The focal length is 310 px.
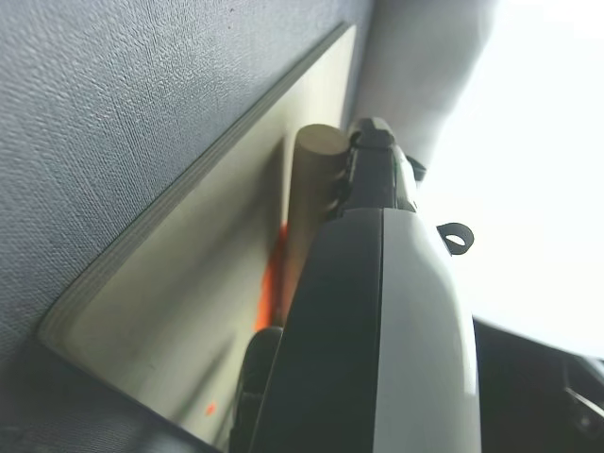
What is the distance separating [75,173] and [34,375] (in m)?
0.047

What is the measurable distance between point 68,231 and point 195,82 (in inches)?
2.03

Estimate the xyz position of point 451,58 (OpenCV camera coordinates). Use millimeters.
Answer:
(105, -149, 254)

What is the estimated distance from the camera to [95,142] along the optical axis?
65mm

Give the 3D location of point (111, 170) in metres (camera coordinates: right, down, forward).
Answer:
(-0.048, -0.016, 0.071)

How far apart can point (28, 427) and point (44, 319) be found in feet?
0.094

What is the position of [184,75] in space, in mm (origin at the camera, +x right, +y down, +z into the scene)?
(-37, -44, 82)

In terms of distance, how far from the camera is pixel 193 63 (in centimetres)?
8.4

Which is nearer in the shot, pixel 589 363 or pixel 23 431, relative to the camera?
pixel 23 431

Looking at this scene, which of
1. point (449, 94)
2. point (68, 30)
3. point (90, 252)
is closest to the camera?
point (68, 30)

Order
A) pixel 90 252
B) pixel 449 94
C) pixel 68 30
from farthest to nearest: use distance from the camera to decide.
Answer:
pixel 449 94 → pixel 90 252 → pixel 68 30

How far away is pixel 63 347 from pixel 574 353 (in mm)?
526

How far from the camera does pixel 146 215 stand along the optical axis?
0.281 feet

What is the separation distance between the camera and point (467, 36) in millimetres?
242

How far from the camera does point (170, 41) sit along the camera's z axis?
0.074 metres

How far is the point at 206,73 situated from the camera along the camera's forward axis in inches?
3.57

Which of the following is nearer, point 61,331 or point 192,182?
point 61,331

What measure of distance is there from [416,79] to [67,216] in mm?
276

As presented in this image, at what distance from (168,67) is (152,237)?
4.4 cm

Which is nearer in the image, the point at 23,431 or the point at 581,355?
the point at 23,431

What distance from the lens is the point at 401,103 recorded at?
0.916 feet

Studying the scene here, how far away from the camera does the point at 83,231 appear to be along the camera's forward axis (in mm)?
69

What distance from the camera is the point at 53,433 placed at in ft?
0.258
